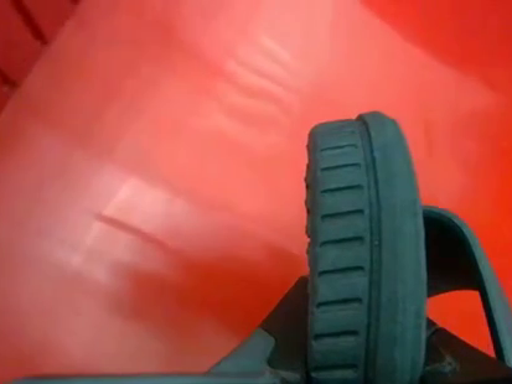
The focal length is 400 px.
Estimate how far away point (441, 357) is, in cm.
6.3
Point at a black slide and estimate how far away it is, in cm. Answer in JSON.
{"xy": [365, 228], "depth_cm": 7.2}
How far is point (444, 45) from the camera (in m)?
0.32
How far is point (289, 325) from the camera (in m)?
0.08
